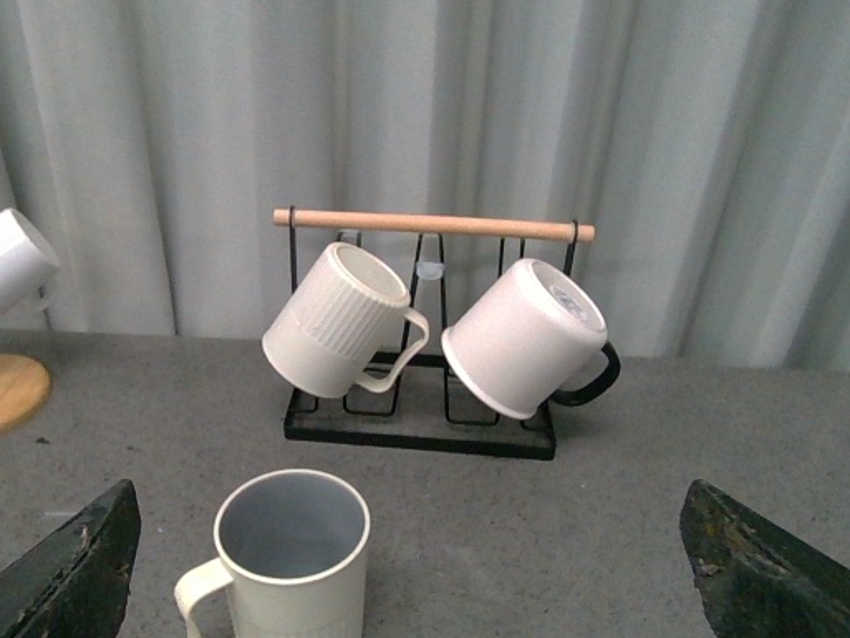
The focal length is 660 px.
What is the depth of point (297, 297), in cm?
50.5
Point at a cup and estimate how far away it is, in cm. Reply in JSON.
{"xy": [292, 531], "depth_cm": 41.0}
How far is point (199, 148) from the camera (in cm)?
61.3
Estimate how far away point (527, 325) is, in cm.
45.5
